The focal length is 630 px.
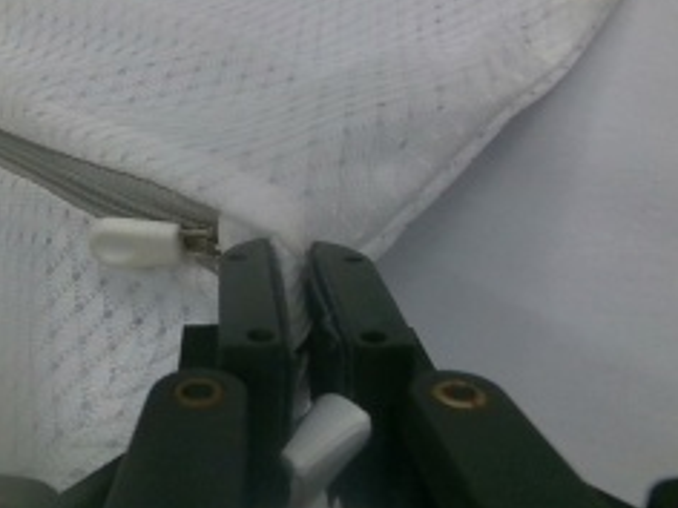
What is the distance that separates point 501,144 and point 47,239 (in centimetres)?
12.8

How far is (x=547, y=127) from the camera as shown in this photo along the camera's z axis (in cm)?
18.6

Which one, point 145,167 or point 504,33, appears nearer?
point 145,167

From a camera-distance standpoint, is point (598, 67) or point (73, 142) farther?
point (598, 67)

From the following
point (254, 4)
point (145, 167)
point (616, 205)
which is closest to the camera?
point (145, 167)

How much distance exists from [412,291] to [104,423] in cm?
8.0

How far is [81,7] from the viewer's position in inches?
8.04

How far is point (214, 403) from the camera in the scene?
0.224 feet

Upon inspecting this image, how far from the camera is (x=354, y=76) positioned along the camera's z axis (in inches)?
7.20

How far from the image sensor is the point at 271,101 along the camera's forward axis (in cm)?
17.6

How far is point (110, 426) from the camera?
0.415 feet

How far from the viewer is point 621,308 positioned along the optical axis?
0.160 m

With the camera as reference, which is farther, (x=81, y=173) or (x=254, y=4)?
(x=254, y=4)

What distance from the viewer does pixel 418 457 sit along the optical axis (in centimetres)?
6.9

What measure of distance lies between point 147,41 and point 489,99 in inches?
4.23

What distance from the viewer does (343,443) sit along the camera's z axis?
78 mm

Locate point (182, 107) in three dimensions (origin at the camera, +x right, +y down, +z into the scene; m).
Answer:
(-0.045, -0.042, 0.176)

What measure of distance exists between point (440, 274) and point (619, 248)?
4.4 cm

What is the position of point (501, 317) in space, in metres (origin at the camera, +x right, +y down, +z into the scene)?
(0.038, 0.015, 0.158)

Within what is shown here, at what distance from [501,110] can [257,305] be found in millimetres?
113

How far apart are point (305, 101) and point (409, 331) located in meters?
0.104

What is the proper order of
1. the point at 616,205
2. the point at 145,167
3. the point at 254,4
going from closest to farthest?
the point at 145,167 < the point at 616,205 < the point at 254,4

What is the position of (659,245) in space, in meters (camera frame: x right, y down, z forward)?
(0.078, -0.002, 0.169)
